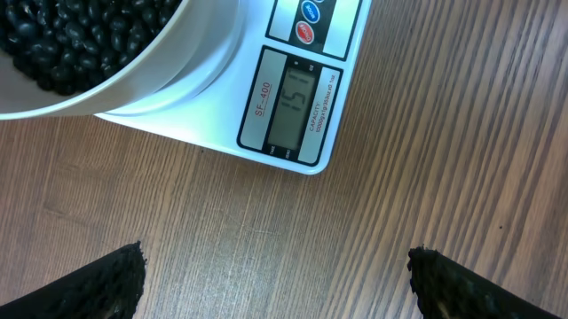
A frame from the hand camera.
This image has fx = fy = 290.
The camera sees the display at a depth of 7.4 inches.
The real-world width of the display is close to 0.8 inches.
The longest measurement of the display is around 2.0 inches.
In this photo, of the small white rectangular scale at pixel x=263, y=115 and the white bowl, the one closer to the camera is the white bowl.
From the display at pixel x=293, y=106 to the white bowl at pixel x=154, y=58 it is 3.8 inches.
